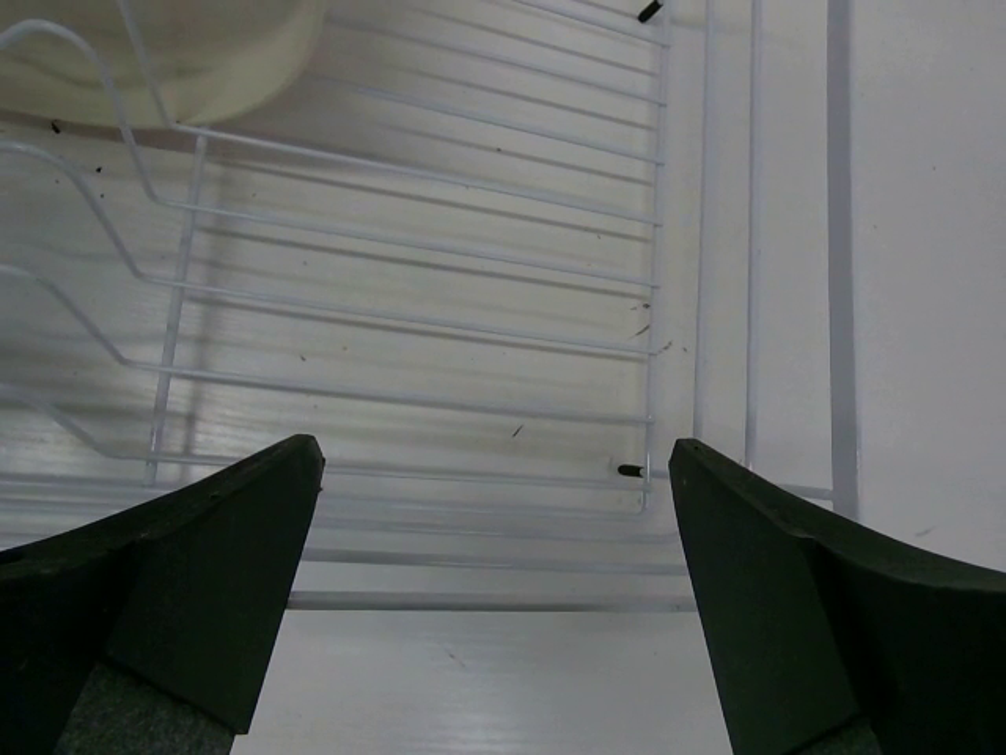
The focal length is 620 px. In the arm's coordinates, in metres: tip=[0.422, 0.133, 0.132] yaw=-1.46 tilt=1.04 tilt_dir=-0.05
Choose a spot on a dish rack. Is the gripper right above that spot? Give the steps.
Dish rack: pixel (428, 266)
Going straight down, the gripper lands at: (431, 457)
Gap right in the image ≈ -0.004 m
Gap up in the image ≈ 0.083 m
Image right, in the arm's axes = (cos(yaw), sin(yaw)) = (cos(-1.46), sin(-1.46)) = (0.111, -0.994)
Image up, in the arm's axes = (-sin(yaw), cos(yaw)) = (0.994, 0.111)
Move = gap right · image right + gap up · image up = -0.004 · (0.111, -0.994) + 0.083 · (0.994, 0.111) = (0.082, 0.013) m
Target = tip + move = (0.422, 0.133) + (0.082, 0.013) = (0.504, 0.146) m
Distance to move = √(0.082² + 0.013²) = 0.083 m
Lined up (within 0.02 m)? 0.083 ≥ 0.02, so no
